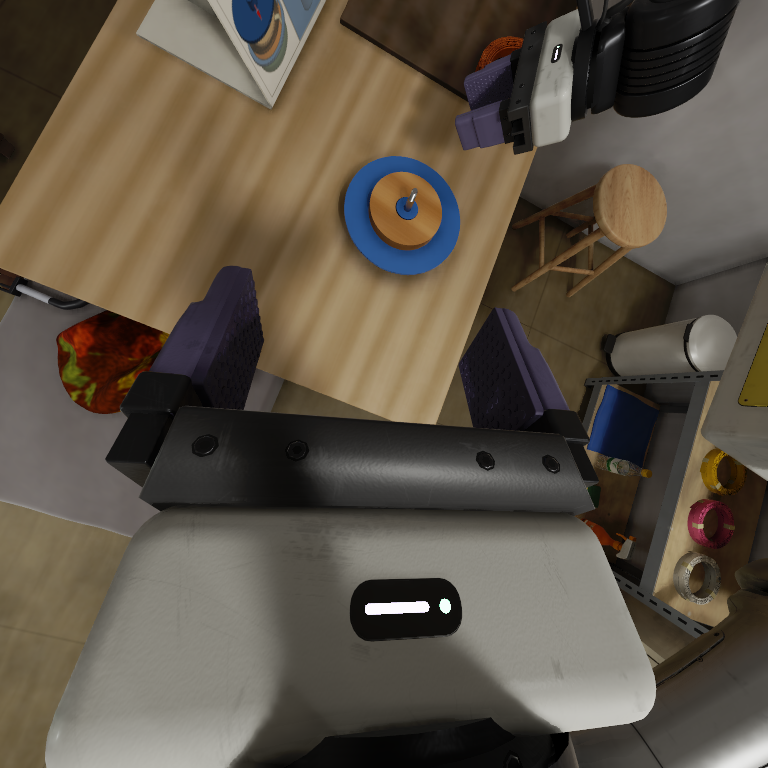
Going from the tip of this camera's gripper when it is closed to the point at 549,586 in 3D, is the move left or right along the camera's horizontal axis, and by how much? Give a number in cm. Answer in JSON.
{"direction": "right", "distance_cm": 3.6}

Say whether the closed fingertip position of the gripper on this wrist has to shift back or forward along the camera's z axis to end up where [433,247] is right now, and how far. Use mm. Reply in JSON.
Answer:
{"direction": "forward", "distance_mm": 310}

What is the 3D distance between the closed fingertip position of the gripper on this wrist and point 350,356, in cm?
31.9

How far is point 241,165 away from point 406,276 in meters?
0.28

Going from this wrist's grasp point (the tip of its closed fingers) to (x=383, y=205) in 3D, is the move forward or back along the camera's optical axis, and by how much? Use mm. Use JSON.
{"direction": "forward", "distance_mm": 282}

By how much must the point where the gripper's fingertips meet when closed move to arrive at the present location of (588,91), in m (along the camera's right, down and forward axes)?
(0.200, -0.254, 0.152)

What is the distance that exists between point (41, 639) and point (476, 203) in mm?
1884

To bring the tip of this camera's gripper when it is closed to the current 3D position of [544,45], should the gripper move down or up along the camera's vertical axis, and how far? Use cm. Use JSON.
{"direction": "up", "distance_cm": 30.8}

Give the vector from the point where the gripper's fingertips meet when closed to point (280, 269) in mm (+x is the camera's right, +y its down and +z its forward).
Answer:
(-147, -141, 300)

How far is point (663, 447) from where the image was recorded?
1370 mm

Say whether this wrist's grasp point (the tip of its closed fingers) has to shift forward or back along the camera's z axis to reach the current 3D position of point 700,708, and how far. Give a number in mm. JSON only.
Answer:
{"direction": "forward", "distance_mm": 91}

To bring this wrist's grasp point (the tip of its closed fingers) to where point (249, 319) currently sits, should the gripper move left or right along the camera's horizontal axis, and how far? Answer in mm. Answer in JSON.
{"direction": "left", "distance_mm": 45}

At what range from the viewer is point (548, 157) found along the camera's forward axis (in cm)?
122.3

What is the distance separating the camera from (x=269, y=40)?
0.40 meters

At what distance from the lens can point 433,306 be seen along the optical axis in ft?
1.55

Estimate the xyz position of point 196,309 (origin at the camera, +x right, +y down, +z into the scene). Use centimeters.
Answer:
(-5.6, -2.2, 8.8)

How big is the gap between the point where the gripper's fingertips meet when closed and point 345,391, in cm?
31.9

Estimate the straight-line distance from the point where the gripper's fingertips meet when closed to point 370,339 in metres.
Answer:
0.33

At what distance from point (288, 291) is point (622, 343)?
1.65 metres

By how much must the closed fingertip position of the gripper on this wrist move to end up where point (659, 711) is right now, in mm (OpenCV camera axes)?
(216, 278, 97)
